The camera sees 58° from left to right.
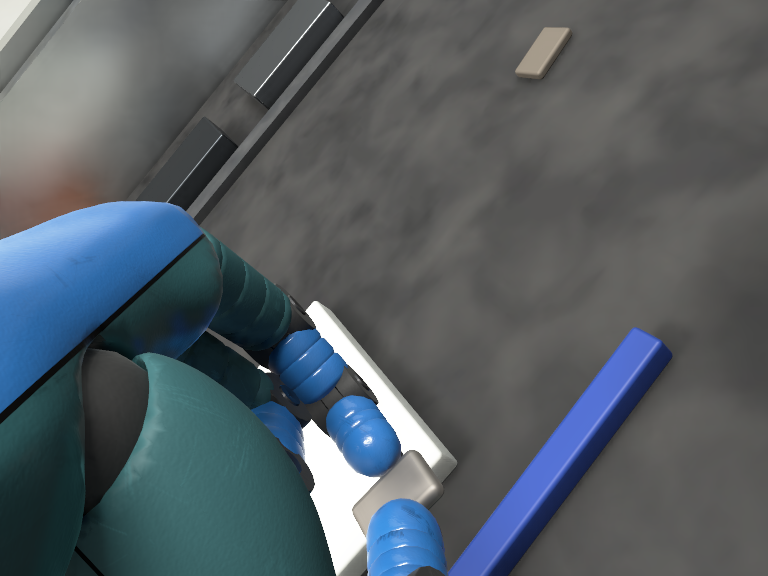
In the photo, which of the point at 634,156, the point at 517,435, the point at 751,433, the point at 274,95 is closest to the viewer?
the point at 751,433

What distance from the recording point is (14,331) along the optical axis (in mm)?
73

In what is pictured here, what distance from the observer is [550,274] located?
0.32m

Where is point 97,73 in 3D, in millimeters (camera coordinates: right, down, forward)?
(-264, -198, 638)

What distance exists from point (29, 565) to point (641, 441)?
230 mm

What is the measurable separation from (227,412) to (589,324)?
229mm

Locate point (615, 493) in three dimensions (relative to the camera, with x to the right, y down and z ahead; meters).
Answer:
(0.084, 0.074, 0.250)

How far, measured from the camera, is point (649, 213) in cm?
29.9

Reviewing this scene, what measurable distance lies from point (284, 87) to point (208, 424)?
53.3 centimetres

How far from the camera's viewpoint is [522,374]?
30.0 cm

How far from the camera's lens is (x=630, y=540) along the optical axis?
0.785 ft

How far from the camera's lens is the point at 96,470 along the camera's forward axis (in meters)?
0.08

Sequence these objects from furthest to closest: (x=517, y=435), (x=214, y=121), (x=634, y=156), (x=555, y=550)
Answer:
(x=214, y=121), (x=634, y=156), (x=517, y=435), (x=555, y=550)

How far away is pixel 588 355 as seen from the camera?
0.933 feet

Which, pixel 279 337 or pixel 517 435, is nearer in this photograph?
pixel 279 337

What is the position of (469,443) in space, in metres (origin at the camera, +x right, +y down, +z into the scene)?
(0.037, 0.067, 0.300)

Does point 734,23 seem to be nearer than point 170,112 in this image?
Yes

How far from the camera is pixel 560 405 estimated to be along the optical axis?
281mm

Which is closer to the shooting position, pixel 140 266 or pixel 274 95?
pixel 140 266

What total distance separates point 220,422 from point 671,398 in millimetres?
211

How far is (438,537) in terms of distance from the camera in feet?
0.47

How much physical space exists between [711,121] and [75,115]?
558 millimetres

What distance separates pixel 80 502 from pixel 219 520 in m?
0.02
